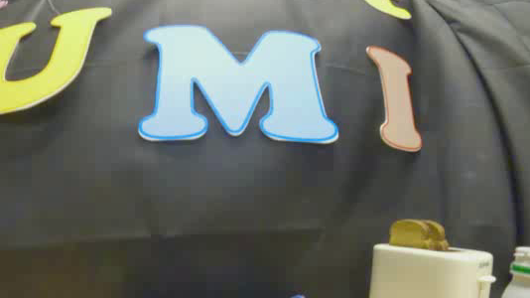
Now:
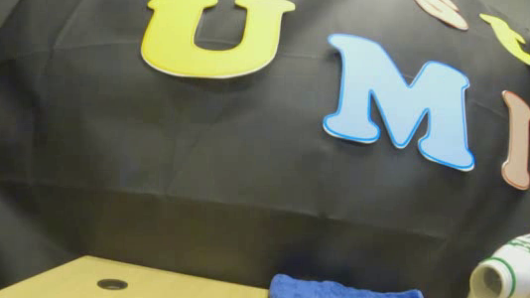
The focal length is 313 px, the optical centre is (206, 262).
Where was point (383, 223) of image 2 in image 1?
[234, 226]
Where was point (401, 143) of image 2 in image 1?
[237, 129]
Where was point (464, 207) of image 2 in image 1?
[338, 185]
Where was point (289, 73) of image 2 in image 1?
[103, 83]
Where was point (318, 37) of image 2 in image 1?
[136, 37]
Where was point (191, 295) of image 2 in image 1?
out of view
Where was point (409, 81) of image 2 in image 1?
[242, 59]
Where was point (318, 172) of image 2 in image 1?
[141, 185]
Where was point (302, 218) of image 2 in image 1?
[134, 241]
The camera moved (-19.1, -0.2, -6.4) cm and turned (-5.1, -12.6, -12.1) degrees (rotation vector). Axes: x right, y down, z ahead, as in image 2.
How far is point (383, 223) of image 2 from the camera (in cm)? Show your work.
In image 1: (234, 226)
Lens distortion: too large to triangulate
Depth ≈ 60.0 cm
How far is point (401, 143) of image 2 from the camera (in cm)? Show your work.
In image 1: (237, 129)
Lens distortion: too large to triangulate
Depth ≈ 55.0 cm
